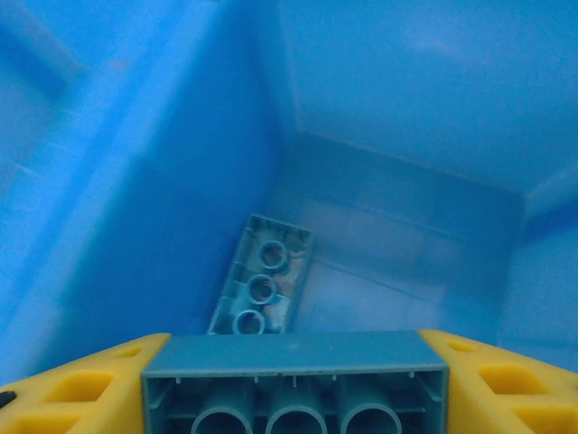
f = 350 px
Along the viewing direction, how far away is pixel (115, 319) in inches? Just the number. 3.9
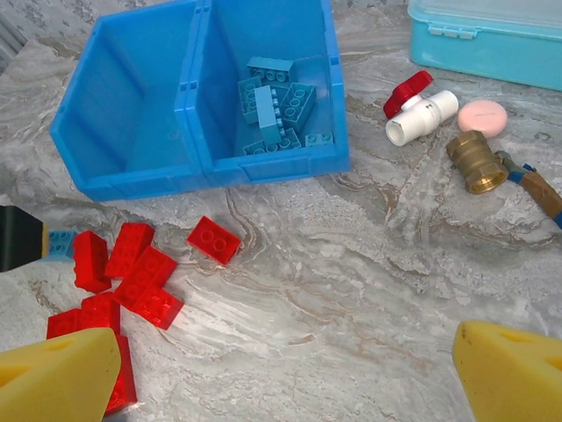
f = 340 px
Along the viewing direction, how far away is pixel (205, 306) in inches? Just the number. 13.7
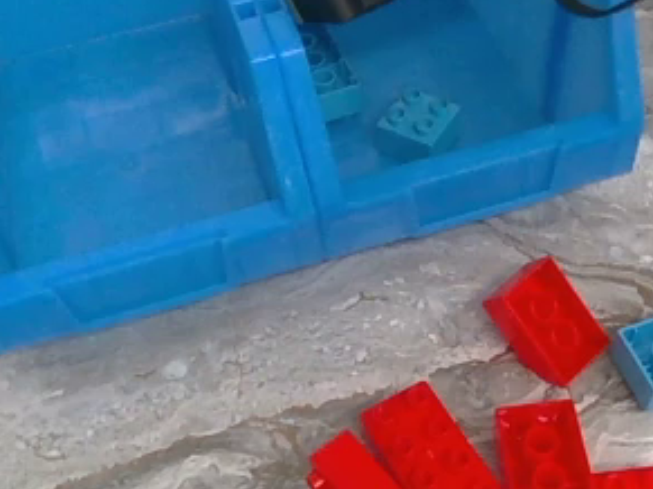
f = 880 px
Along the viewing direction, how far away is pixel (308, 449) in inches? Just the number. 14.4
